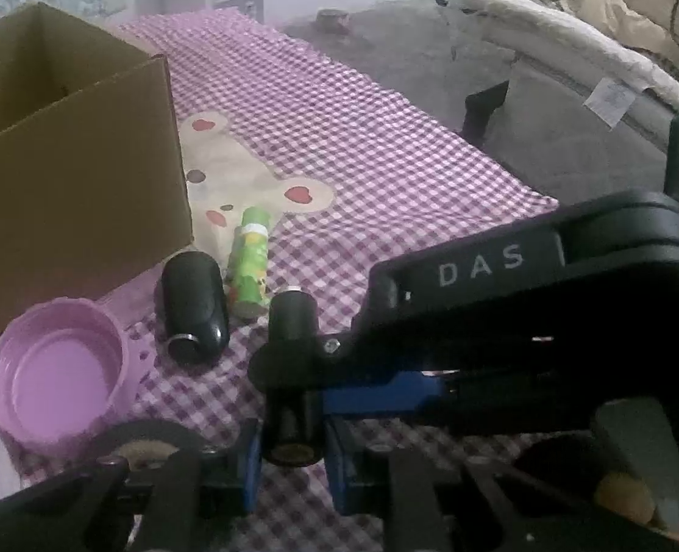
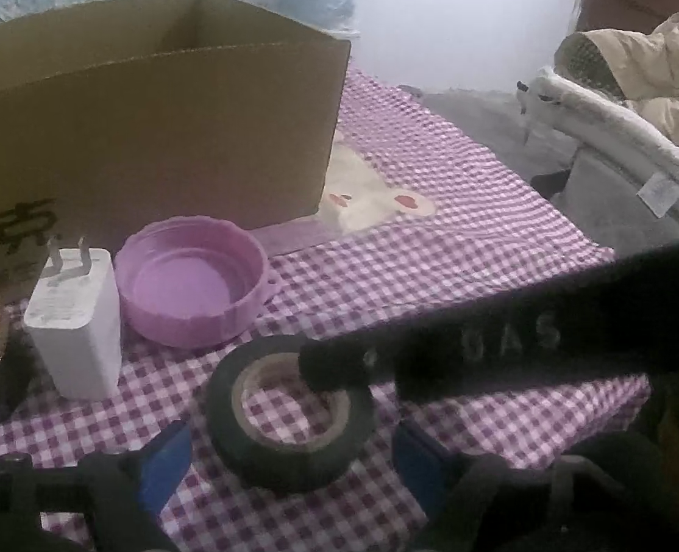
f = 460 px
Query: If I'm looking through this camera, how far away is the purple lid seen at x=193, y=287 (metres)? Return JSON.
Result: {"value_m": 0.211}
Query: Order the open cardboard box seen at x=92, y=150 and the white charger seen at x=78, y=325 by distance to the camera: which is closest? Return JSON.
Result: {"value": "white charger"}
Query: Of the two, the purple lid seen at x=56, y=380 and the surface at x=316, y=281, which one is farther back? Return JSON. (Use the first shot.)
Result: {"value": "surface at x=316, y=281"}
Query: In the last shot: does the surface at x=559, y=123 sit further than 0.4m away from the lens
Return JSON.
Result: {"value": true}
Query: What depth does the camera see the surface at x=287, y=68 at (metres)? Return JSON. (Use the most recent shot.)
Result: {"value_m": 0.208}
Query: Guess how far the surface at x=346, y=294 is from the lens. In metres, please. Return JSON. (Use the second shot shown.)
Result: {"value_m": 0.237}
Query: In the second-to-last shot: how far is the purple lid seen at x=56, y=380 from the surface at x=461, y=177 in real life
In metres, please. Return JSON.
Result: {"value_m": 0.276}
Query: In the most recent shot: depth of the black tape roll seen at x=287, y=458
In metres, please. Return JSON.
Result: {"value_m": 0.149}
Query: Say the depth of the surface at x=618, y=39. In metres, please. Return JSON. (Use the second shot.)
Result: {"value_m": 0.604}
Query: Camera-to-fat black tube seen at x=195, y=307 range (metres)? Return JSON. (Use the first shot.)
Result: {"value_m": 0.192}
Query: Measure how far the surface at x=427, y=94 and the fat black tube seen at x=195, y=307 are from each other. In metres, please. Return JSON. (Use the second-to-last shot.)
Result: {"value_m": 1.466}
